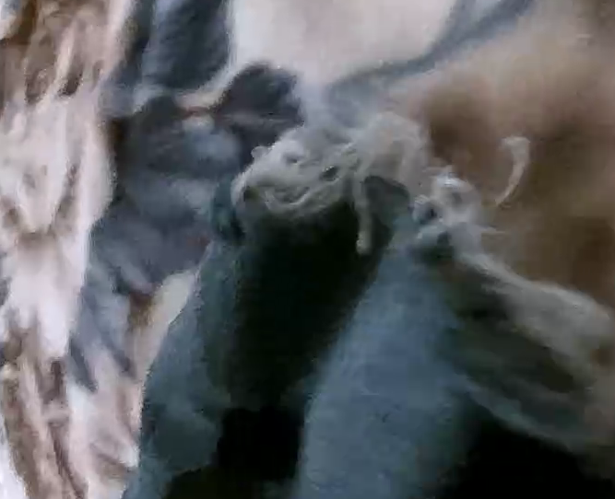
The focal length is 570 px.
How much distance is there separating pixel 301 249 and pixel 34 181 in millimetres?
180

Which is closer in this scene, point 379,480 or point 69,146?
point 379,480

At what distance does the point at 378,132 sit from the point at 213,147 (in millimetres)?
56

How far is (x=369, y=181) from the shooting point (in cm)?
10.1

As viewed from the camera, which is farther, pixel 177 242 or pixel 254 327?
pixel 177 242

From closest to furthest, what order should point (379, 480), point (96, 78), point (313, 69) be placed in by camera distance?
point (379, 480) → point (313, 69) → point (96, 78)

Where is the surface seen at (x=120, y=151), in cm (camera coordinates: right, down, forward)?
(-6.0, -3.2, 17.7)

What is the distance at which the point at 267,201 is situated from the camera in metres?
0.11

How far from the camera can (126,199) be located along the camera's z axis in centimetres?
17.4

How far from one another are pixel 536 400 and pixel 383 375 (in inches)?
0.93

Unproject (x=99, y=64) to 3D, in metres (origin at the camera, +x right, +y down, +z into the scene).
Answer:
(-0.074, -0.067, 0.189)

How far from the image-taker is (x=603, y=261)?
0.08 metres

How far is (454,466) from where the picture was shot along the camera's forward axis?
0.248ft

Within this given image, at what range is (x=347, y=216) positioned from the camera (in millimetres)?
103

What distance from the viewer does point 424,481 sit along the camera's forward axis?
76mm

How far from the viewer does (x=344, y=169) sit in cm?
10.4

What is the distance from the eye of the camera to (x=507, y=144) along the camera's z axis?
89 mm

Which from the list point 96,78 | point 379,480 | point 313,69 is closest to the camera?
point 379,480

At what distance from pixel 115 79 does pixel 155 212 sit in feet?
0.17

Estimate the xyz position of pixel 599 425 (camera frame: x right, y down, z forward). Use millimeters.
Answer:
(42, 25, 72)

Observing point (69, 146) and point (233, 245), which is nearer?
point (233, 245)

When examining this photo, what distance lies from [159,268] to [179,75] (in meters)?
0.06
